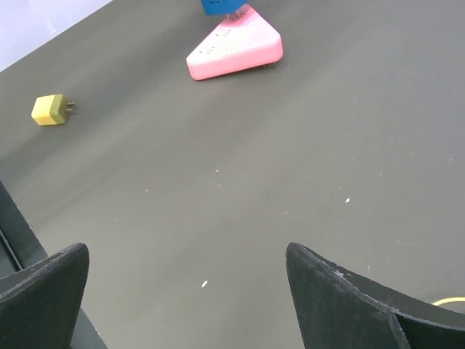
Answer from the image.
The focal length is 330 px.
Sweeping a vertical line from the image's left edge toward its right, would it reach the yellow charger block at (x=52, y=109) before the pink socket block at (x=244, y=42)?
yes

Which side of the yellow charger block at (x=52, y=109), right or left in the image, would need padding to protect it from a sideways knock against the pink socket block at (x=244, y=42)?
right

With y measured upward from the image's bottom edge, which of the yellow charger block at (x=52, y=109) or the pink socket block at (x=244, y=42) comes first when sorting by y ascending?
the yellow charger block

